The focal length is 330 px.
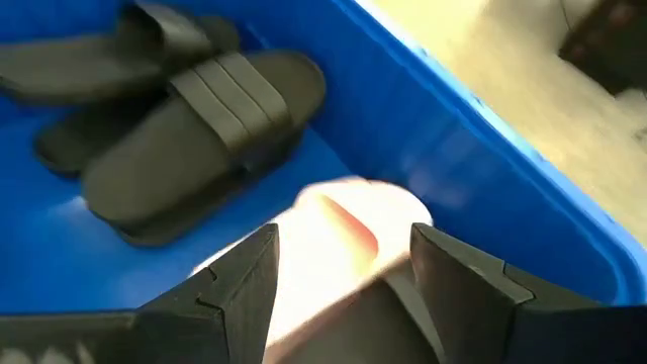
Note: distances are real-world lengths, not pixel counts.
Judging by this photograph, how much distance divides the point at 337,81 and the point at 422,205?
0.555 feet

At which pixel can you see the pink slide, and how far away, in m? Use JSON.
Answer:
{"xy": [349, 228], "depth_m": 0.299}

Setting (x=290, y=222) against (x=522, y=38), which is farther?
(x=522, y=38)

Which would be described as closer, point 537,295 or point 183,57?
point 537,295

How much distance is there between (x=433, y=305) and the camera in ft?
0.297

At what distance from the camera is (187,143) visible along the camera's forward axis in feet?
1.055

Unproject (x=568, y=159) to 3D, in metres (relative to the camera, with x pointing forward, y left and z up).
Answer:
(1.616, -1.211, 0.116)

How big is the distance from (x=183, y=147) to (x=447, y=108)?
24.7cm

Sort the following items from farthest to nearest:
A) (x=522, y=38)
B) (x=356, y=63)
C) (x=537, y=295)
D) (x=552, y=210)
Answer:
(x=522, y=38) → (x=356, y=63) → (x=552, y=210) → (x=537, y=295)

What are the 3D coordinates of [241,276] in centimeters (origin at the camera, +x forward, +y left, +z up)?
(6.8, 1.7, -1.9)

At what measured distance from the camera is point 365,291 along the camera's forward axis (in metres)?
0.292

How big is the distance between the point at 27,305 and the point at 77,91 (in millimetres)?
217

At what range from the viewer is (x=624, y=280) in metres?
0.230

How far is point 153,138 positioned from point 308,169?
19.6cm

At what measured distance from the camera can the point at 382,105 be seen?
0.342 m

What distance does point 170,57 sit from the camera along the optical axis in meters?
0.354

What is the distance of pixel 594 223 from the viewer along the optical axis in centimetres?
23.9

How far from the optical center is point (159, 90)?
1.317ft
